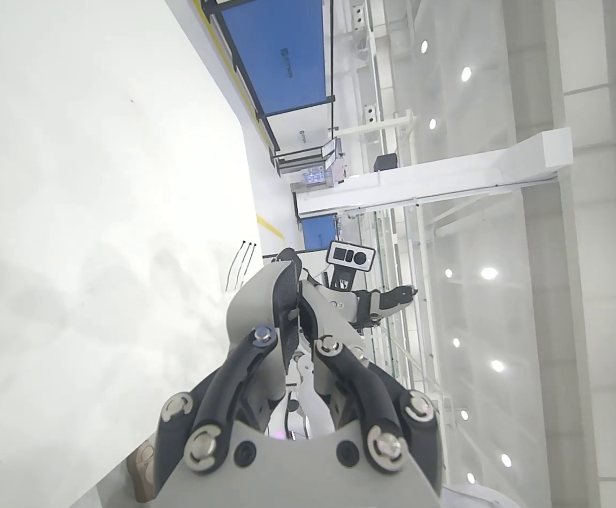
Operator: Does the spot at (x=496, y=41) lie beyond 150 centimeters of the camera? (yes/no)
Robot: yes
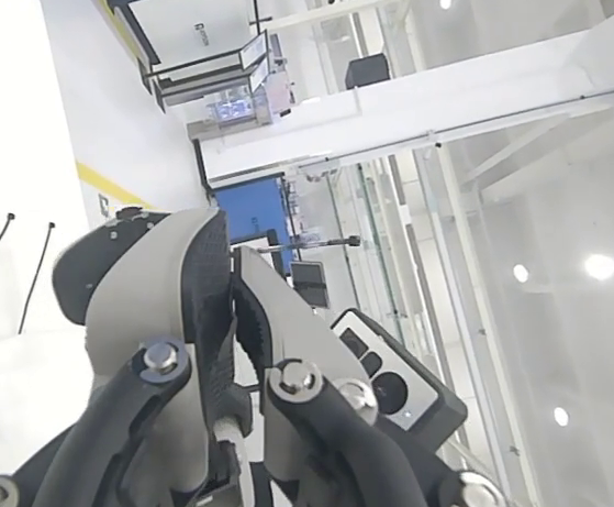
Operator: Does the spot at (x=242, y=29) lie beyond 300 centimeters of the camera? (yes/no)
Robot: yes
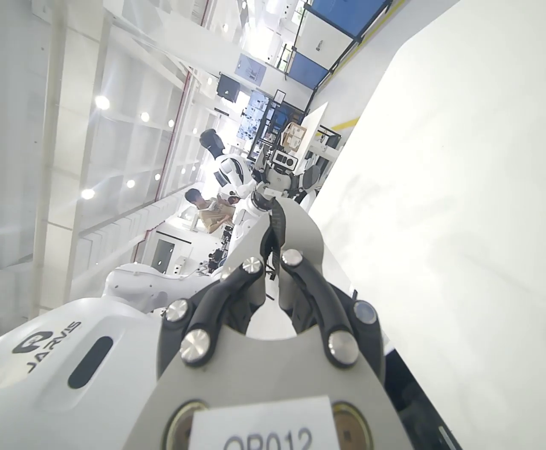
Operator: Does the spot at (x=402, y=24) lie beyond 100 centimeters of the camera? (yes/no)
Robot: yes
